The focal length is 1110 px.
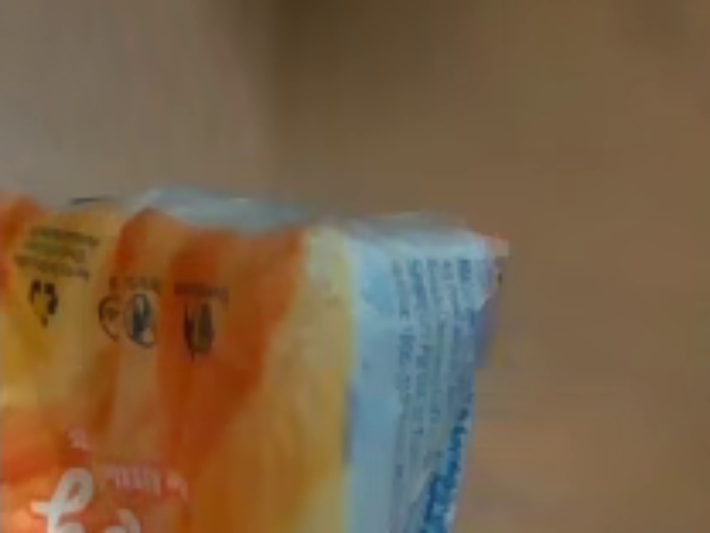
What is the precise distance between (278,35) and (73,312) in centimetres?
17.0

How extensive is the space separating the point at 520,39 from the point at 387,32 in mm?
32

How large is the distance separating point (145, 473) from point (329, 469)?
0.019m

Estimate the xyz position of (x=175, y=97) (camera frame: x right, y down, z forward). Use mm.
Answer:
(-41, -38, 252)

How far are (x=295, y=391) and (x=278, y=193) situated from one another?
0.604ft

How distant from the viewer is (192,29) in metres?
0.250

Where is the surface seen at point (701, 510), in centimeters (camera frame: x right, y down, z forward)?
(9.0, 6.4, 29.6)

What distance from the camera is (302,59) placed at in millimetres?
256

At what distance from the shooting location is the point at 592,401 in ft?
0.935

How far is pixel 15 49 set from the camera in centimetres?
24.3

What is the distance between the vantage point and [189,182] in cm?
25.6

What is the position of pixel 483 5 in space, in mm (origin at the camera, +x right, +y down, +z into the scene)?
(29, -60, 263)

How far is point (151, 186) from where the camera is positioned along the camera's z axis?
0.833 feet

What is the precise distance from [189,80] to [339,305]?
0.184 metres

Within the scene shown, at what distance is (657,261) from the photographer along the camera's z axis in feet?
0.925

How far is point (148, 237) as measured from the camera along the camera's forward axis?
8.8 centimetres

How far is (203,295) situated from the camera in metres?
0.083
